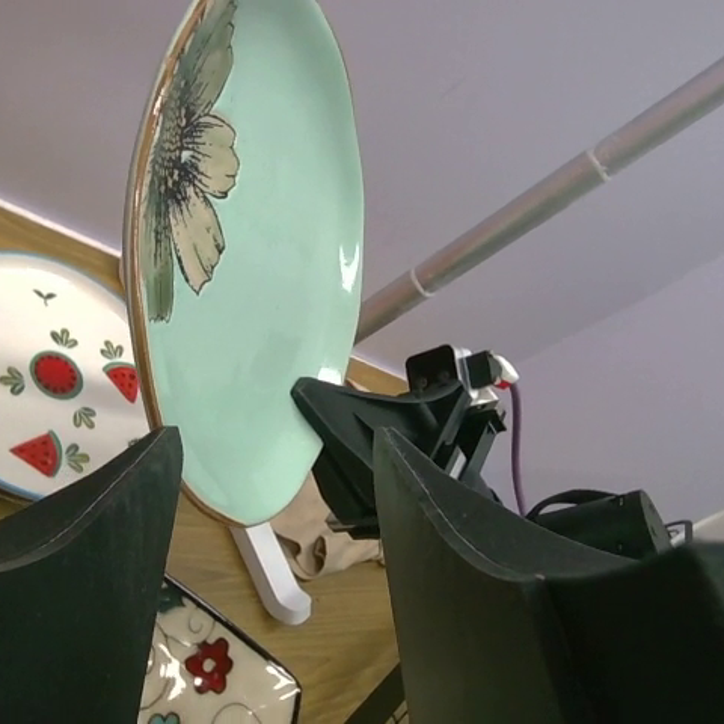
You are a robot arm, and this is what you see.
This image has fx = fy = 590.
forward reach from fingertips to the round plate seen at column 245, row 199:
10.1 cm.
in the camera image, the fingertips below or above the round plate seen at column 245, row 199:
Below.
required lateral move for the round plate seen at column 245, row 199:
Left.
